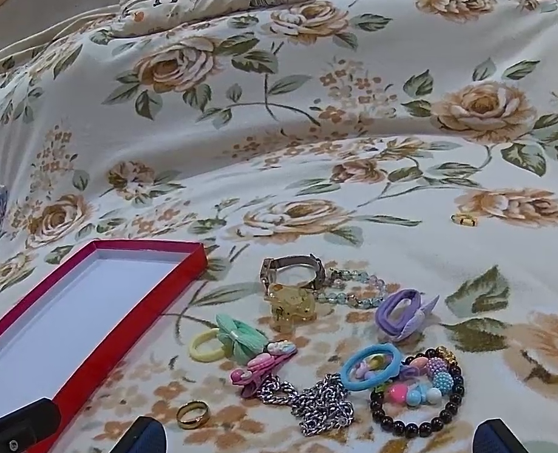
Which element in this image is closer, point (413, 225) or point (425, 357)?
point (425, 357)

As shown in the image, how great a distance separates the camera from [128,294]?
406 mm

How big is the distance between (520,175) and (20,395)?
70.0 cm

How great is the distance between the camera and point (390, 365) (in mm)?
212

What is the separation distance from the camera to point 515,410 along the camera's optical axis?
163mm

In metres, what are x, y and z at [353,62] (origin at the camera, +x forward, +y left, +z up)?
(0.647, -0.128, 0.313)

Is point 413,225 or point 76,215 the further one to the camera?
point 76,215

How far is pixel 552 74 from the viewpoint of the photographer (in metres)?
0.513

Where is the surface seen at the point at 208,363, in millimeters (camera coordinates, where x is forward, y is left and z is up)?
(272, 56, -103)

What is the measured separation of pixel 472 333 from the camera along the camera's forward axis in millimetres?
233

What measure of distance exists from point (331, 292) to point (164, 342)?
157 millimetres

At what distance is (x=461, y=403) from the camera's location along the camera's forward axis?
0.596ft

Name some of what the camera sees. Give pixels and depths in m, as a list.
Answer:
- floral blanket (492, 139): 0.576 m

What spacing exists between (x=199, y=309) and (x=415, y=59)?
0.583 meters

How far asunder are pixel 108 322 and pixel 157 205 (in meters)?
0.337

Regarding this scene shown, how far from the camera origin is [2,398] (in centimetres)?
28.2

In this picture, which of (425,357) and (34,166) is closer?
(425,357)

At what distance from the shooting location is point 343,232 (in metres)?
0.404
